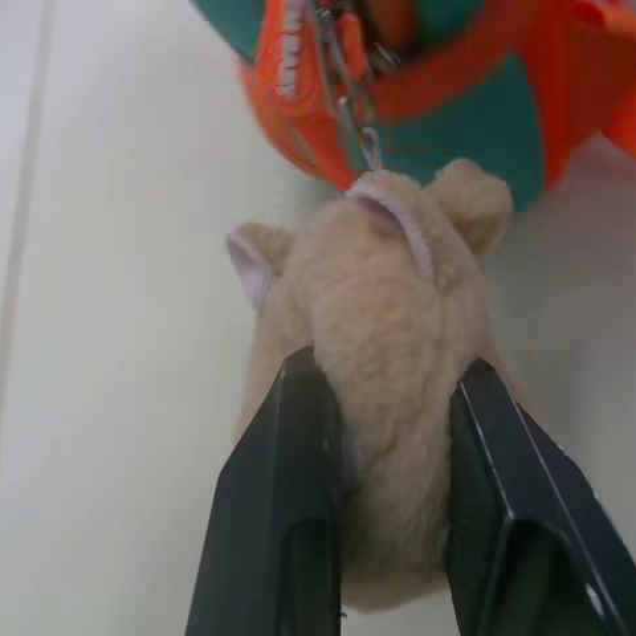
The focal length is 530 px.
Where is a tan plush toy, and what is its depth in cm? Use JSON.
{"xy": [382, 384], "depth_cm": 7.1}
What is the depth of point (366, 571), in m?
0.069
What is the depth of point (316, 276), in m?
0.088
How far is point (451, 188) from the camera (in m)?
0.105
